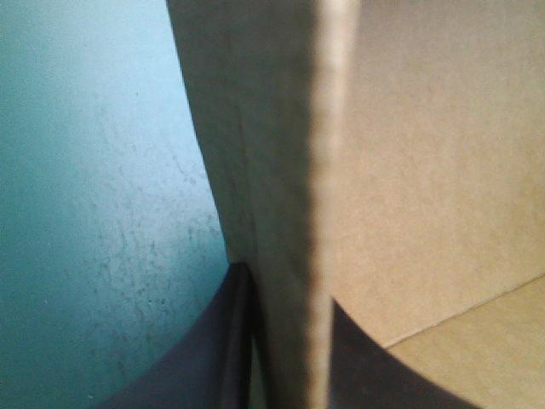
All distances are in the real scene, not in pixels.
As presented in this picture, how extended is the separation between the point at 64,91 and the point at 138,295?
190mm

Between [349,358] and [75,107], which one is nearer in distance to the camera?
[349,358]

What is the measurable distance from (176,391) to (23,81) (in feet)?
1.256

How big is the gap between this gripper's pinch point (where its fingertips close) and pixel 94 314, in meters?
0.253

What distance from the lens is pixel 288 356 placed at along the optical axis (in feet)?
0.286

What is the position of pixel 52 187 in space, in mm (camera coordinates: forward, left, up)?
(346, 176, -3)

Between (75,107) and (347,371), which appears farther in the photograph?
(75,107)

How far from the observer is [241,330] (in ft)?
0.275

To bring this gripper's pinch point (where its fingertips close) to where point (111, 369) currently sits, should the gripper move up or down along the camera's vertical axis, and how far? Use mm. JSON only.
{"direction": "down", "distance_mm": 107}

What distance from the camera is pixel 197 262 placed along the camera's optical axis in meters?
0.358

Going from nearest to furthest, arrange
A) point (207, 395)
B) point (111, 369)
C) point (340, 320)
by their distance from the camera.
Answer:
point (207, 395) < point (340, 320) < point (111, 369)

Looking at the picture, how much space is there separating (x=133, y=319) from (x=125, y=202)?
95 mm

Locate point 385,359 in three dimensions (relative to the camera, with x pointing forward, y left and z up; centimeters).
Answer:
(7.1, -2.0, -2.9)

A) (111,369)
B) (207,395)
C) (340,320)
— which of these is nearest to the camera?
(207,395)

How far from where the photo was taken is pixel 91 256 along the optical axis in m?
0.336

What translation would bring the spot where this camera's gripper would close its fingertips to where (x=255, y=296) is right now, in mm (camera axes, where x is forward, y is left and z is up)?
(-19, 5, 4)

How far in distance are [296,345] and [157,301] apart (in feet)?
0.924

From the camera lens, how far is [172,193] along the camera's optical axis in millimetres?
370

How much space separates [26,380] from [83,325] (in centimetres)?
4.9

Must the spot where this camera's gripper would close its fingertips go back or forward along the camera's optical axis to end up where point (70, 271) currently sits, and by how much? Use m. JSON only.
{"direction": "forward", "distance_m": 0.208}

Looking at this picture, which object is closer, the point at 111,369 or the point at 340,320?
the point at 340,320

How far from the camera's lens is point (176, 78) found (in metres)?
0.411

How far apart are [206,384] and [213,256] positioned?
30.4cm

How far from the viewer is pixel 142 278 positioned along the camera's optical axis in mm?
342

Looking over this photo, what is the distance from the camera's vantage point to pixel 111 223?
1.141 ft

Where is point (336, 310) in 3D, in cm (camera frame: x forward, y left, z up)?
(8.9, -1.4, -2.7)

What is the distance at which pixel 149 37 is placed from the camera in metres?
0.422
